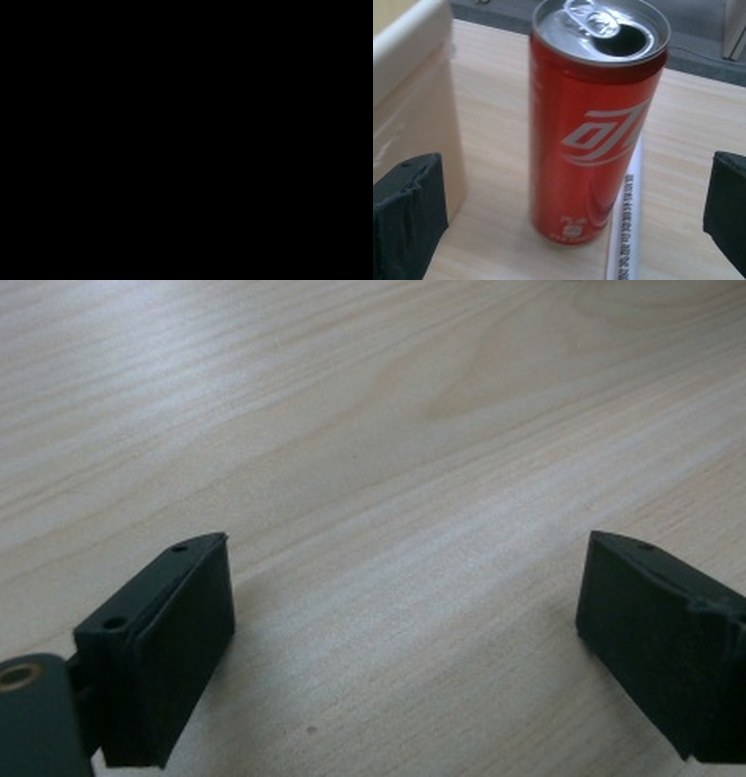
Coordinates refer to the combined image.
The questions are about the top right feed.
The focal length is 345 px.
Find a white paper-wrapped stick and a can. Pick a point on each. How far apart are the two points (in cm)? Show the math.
White paper-wrapped stick: pixel (623, 264), depth: about 21.8 cm
Can: pixel (596, 114), depth: about 13.6 cm
Offset in the image plane: about 9.3 cm
Depth offset = 21.8 - 13.6 = 8.2 cm
Total distance = sqrt(offset in the image plane^2 + depth offset^2) = sqrt(9.3^2 + 8.2^2) = 12.4 cm
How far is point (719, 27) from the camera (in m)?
1.608
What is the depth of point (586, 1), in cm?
14.5
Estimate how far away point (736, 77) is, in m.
1.371
